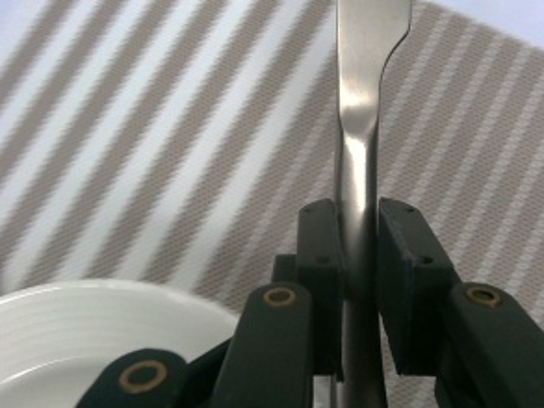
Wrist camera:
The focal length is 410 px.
1. When you look at this picture and think about how far things are from the camera, which would you say is nearer, the surface at (307,62) or the surface at (455,258)? Format: JSON
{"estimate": "surface at (455,258)"}
2. Depth estimate for the knife at (362,127), please. [cm] Format: JSON
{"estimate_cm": 10.7}
3. Give me the depth of the mat at (156,145). [cm] Format: JSON
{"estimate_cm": 18.7}
4. Guess how far the surface at (236,197) is from the lens. [cm] Format: JSON
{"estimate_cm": 17.6}
